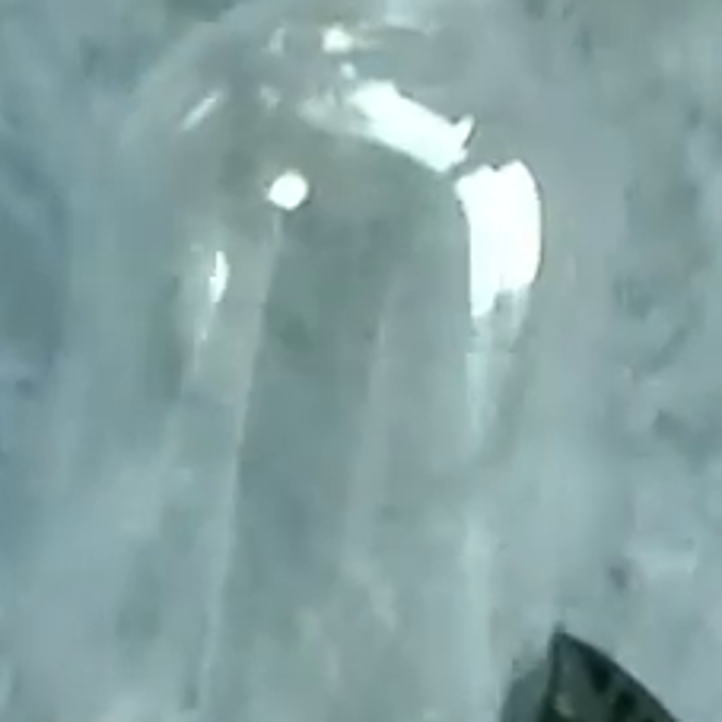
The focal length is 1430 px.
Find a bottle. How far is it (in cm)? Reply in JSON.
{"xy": [316, 539], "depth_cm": 12.4}
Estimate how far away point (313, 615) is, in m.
0.12
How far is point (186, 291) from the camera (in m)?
0.12
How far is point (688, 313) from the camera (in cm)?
14.1
